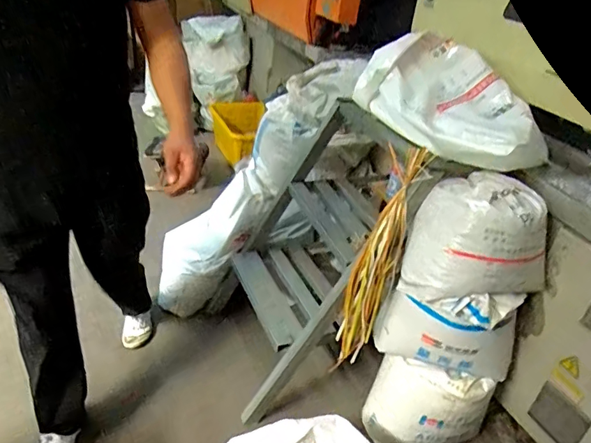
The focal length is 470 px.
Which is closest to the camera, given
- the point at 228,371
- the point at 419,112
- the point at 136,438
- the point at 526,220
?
the point at 526,220

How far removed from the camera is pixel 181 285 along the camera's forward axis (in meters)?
1.730

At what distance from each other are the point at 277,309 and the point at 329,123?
74.9 centimetres

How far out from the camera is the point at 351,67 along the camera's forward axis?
69.26 inches

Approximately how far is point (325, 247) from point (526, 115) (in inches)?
33.81

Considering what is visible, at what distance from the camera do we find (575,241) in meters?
1.168

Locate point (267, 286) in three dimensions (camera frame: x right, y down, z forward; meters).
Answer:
(-0.109, 0.249, 1.794)

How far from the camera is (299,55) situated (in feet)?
8.103

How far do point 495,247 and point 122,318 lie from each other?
1.208m

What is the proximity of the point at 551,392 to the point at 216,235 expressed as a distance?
122.2cm

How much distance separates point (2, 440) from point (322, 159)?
4.248 feet

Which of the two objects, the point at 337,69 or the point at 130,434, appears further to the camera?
the point at 337,69

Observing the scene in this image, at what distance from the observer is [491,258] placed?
1107 millimetres

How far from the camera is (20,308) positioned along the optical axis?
106.8 centimetres

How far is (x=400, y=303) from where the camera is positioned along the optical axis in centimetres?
127.1

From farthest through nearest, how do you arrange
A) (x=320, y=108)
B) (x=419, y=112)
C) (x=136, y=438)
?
(x=320, y=108), (x=136, y=438), (x=419, y=112)

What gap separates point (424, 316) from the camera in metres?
1.241

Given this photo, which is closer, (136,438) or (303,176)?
(136,438)

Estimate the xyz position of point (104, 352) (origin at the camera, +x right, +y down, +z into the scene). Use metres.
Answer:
(-0.634, 0.434, 1.554)

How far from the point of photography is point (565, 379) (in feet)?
4.068

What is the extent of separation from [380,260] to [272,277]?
0.642 meters

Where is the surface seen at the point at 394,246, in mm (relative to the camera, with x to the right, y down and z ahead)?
(262, 65, 1232)

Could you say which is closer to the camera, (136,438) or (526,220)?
(526,220)
